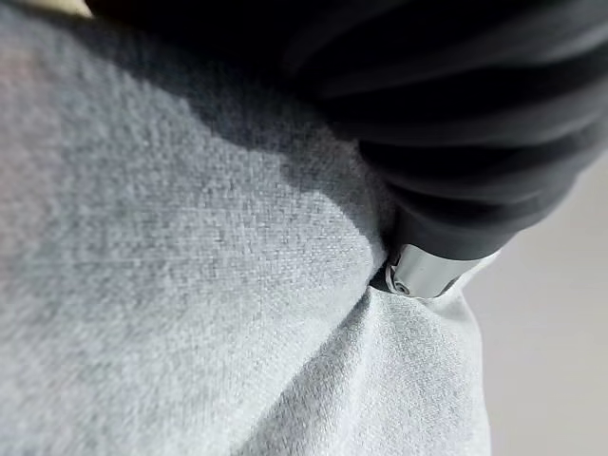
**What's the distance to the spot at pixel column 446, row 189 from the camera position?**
Approx. 0.063 m.

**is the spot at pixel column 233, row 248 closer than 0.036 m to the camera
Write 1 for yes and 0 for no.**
0

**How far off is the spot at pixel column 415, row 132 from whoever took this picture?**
Approx. 0.061 m.

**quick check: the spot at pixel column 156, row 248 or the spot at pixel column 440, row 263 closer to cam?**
The spot at pixel column 156, row 248.

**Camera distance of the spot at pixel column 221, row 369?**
Approx. 0.073 m.

